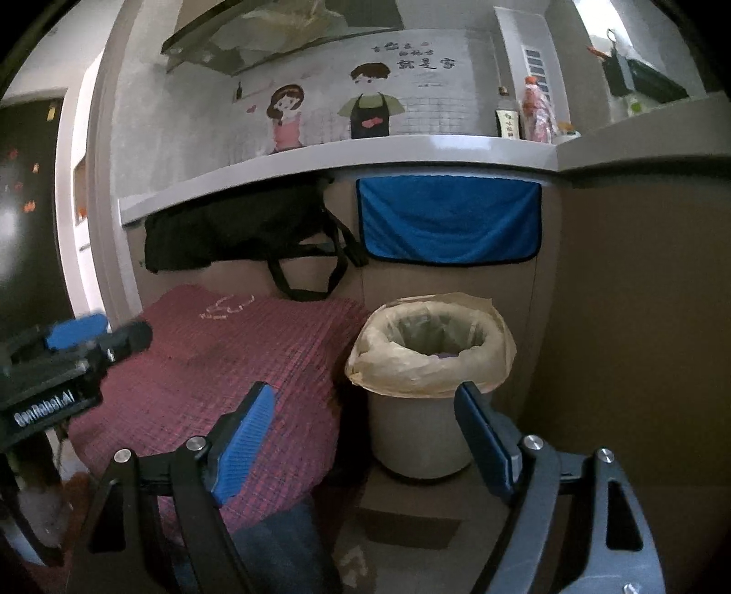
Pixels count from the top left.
Q: In the actual world, the grey waste bin at [425, 366] is how far from the surface at [243, 261]?
A: 20.7 in
Q: Of the red striped cloth at [219, 361] and the surface at [243, 108], which one is farther from the camera?
A: the surface at [243, 108]
Q: Estimate the distance that separates the red striped cloth at [219, 361] and the surface at [585, 192].
A: 25.7 in
Q: Does the grey waste bin at [425, 366] lie beyond 30 in of the camera? (yes/no)
A: no
Q: What is the direct line distance between the surface at [336, 426] and the surface at [243, 108]?
A: 56.0 in
Q: Give the depth of the surface at [589, 389] relative to the camera.
A: 12.5 in
Q: Give me the depth of the surface at [243, 261].
A: 25.9 in
